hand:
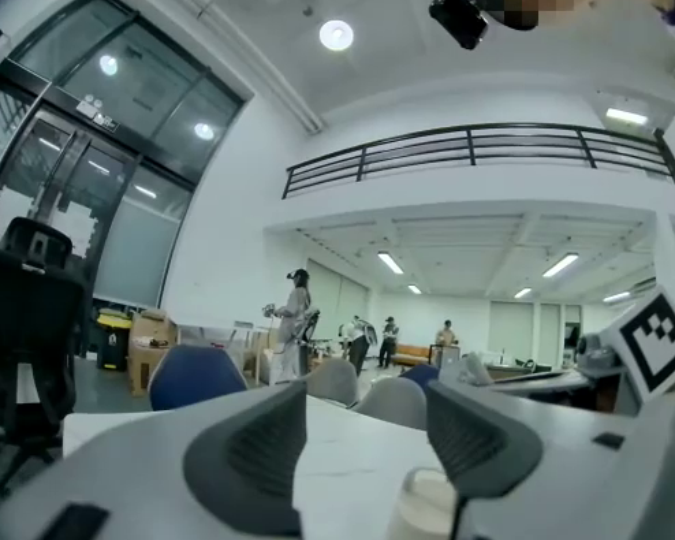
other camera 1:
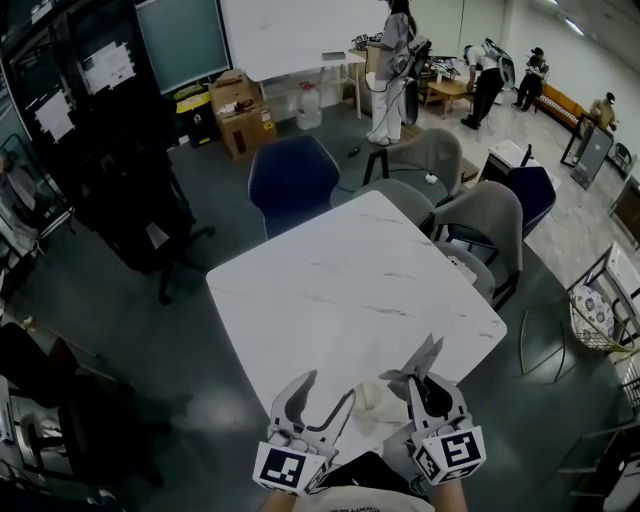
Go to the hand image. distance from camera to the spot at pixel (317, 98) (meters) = 3.30
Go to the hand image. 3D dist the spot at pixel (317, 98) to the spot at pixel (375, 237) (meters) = 2.86
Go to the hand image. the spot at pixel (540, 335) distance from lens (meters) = 3.13
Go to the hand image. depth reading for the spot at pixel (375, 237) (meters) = 3.54
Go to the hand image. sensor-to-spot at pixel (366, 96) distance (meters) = 3.06
